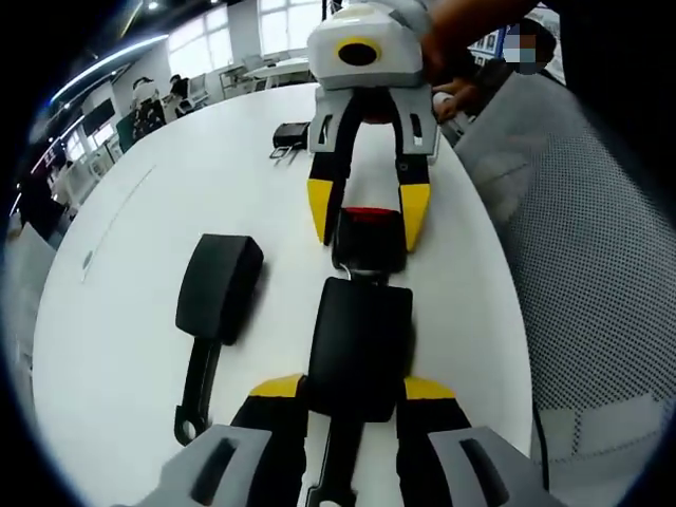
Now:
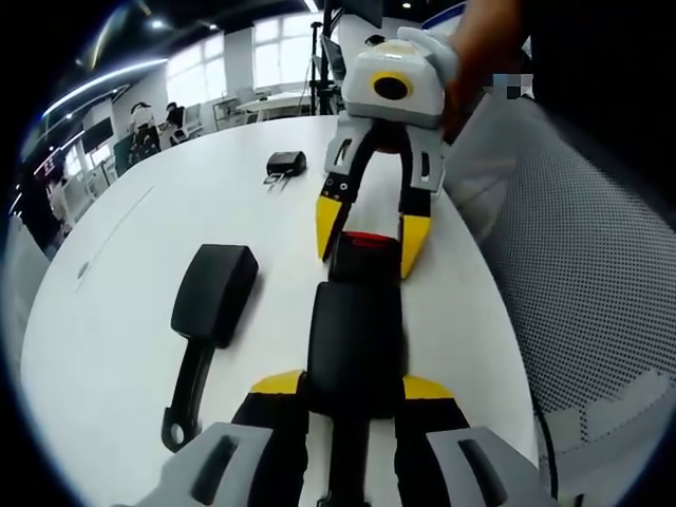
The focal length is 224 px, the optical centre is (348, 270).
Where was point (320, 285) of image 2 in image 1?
[328, 281]
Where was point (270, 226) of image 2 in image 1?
[277, 207]
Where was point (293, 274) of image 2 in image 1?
[300, 262]
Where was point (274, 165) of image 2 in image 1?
[280, 137]
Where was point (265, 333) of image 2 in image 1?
[272, 328]
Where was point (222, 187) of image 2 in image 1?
[226, 163]
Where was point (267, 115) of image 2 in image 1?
[276, 81]
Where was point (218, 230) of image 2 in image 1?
[221, 212]
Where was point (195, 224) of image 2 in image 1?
[198, 206]
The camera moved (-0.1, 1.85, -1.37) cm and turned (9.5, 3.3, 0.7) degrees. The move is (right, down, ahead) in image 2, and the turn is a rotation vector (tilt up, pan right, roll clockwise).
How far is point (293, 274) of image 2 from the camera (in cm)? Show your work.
Match in image 1: (300, 262)
Lens distortion: small
With the camera's turn undone = (300, 262) rotated by (-9.5, -3.3, -0.7) degrees = (286, 300)
Disparity in y = 300 - 274 = 26 px
Pixels from centre = 300 - 270 = 30 px
Depth = (focal length · move down - pixels from centre · move ahead) / disparity = (224 · 1.85 - 30 · (-1.37)) / 26 = (414.4 - (-41.1)) / 26 = 455.5 / 26 = 17.5 cm
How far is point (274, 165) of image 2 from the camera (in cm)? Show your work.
Match in image 1: (280, 137)
Lens distortion: too large to triangulate
Depth ≈ 27.1 cm
